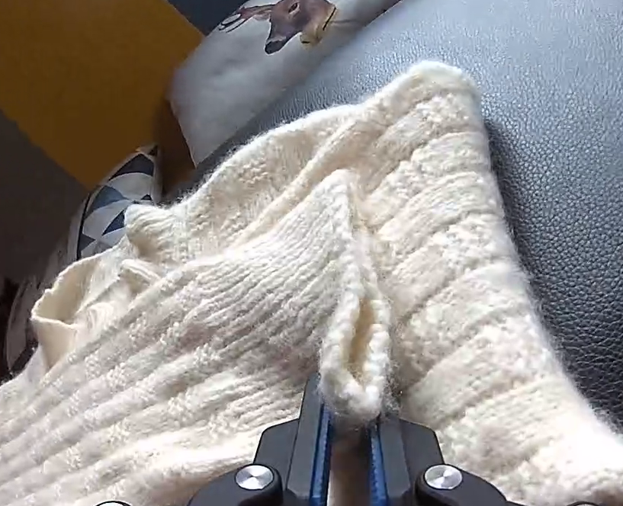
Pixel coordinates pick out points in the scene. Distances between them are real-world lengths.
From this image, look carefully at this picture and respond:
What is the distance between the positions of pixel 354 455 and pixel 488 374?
0.038 meters

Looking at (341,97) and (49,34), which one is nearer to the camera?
(341,97)

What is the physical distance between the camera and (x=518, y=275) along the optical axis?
11.4cm

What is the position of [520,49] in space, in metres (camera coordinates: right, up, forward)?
(0.085, 0.085, 0.167)

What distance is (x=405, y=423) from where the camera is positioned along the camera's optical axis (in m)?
0.100

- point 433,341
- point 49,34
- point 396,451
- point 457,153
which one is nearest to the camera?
point 396,451

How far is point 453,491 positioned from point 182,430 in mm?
112

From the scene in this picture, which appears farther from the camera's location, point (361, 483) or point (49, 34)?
point (49, 34)

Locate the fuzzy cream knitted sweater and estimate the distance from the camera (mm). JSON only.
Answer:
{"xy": [238, 321], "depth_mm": 158}

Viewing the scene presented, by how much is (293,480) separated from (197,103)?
613 millimetres

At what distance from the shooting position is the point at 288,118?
258mm

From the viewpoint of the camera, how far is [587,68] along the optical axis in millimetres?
140

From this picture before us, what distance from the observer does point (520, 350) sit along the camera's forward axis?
102 mm

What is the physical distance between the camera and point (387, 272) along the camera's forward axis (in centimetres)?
13.2

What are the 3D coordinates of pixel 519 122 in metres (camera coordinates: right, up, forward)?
(0.073, 0.047, 0.150)

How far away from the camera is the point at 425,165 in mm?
140

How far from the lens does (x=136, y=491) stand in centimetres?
14.9

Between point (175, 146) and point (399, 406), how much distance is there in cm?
78.2
